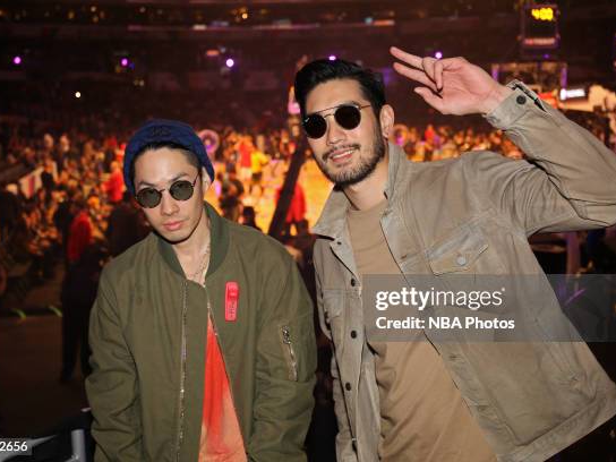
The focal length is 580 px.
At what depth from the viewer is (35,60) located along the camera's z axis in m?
29.2

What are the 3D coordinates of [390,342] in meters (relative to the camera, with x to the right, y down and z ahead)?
(0.34, 0.47, 2.44)

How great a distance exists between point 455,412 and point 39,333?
9.01 meters

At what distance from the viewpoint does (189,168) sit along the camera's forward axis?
100 inches

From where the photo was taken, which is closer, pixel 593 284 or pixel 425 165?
pixel 425 165

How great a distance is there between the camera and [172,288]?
8.18 feet

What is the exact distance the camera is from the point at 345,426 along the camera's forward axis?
2.68 metres

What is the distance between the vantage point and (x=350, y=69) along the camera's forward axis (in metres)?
2.66

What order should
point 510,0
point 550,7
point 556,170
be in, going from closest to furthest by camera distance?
point 556,170
point 550,7
point 510,0

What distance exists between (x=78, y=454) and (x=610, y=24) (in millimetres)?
33870

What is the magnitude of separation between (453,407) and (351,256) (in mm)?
757

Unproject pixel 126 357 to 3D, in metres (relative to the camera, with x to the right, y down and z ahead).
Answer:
(-0.78, 0.54, 2.49)

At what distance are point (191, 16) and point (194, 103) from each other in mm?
5858

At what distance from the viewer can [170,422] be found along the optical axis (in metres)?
2.42

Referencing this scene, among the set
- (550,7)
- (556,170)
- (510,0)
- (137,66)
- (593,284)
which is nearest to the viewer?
(556,170)

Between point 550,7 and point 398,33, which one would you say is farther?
point 398,33

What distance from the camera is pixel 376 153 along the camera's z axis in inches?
103

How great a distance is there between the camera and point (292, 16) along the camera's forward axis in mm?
37459

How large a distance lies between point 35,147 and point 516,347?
18.2 metres

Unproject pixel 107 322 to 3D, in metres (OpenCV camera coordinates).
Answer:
(-0.86, 0.39, 2.47)

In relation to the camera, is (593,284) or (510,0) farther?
(510,0)

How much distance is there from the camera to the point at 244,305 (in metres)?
2.45

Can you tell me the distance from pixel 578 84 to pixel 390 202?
1020cm
